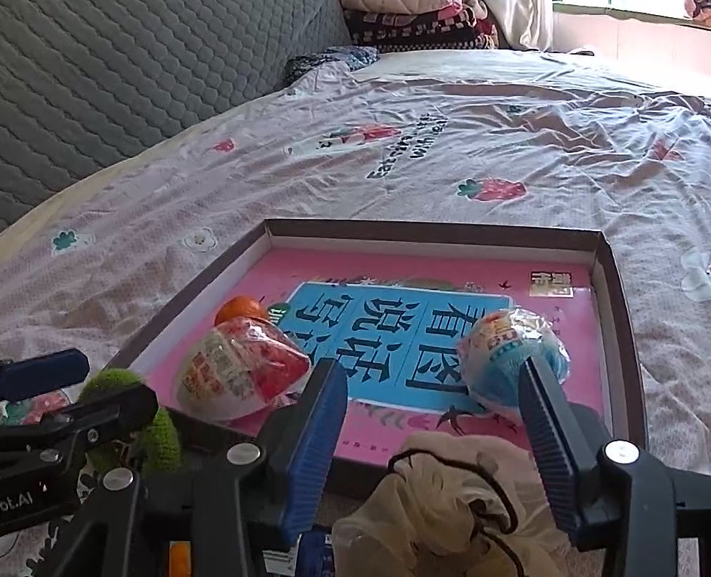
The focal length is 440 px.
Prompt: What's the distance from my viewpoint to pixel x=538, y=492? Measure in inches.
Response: About 4.8 in

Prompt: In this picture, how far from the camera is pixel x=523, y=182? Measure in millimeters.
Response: About 469 mm

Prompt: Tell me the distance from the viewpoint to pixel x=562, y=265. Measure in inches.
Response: About 12.6 in

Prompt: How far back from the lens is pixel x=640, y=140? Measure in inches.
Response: About 20.6 in

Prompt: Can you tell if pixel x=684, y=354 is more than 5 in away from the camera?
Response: Yep

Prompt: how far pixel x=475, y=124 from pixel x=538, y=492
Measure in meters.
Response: About 0.627 m

